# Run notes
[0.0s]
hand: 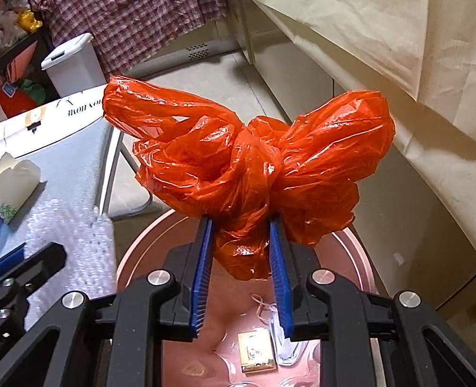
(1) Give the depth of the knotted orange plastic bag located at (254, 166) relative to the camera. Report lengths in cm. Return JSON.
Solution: {"result_cm": 11}
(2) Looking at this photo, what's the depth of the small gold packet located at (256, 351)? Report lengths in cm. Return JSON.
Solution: {"result_cm": 42}
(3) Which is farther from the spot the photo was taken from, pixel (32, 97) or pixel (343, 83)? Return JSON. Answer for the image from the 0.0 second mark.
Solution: {"result": "pixel (32, 97)"}
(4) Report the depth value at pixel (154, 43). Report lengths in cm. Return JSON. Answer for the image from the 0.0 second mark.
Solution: {"result_cm": 109}
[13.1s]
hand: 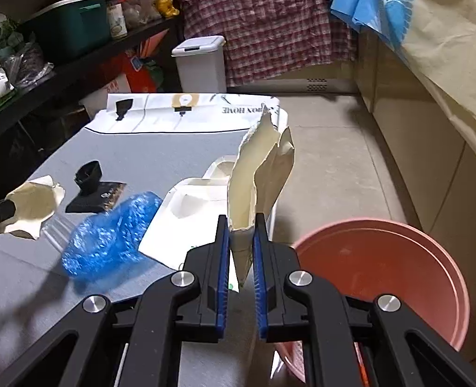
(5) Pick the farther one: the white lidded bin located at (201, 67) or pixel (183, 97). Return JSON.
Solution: {"result": "white lidded bin located at (201, 67)"}
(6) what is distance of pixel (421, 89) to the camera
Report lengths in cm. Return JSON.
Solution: {"result_cm": 51}
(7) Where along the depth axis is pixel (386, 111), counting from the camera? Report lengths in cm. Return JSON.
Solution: {"result_cm": 79}
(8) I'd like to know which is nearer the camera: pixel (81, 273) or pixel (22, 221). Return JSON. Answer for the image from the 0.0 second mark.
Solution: {"result": "pixel (81, 273)"}
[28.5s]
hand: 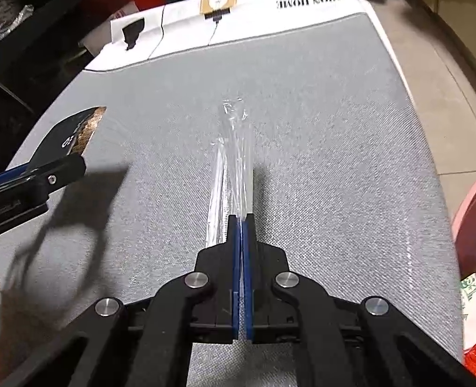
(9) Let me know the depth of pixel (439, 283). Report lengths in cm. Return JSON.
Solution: {"result_cm": 11}
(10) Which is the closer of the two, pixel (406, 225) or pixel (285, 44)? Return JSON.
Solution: {"result": "pixel (406, 225)"}
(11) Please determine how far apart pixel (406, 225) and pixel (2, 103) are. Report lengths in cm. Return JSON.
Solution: {"result_cm": 64}
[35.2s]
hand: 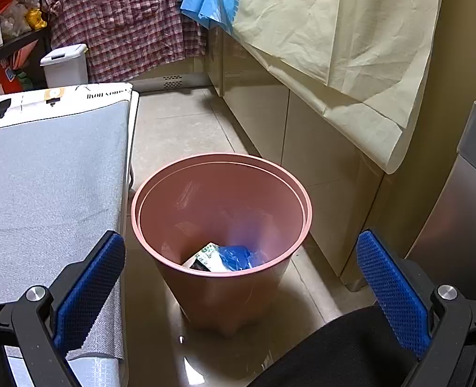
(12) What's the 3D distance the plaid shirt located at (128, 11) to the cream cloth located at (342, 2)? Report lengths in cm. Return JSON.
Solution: {"result_cm": 123}
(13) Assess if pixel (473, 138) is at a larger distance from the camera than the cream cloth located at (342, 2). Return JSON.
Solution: {"result": false}
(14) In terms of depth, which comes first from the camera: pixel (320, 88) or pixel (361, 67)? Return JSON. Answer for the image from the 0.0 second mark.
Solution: {"result": "pixel (361, 67)"}
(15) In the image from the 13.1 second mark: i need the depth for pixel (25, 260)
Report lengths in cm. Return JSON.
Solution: {"result_cm": 31}
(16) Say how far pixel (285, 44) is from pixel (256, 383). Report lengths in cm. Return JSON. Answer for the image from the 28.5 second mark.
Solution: {"result_cm": 30}
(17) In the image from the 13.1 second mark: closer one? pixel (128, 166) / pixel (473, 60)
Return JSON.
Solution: {"result": "pixel (473, 60)"}
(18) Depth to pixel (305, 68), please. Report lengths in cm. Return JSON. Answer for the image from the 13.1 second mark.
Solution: {"result_cm": 125}
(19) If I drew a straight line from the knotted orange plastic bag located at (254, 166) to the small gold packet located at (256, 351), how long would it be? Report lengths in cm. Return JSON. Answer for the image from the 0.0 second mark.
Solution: {"result_cm": 41}
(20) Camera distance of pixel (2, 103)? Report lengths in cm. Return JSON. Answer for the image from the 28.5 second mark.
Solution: {"result_cm": 40}
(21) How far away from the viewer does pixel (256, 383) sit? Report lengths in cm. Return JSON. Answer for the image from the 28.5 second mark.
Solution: {"result_cm": 12}
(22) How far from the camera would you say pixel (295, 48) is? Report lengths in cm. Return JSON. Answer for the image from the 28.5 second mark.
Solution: {"result_cm": 26}
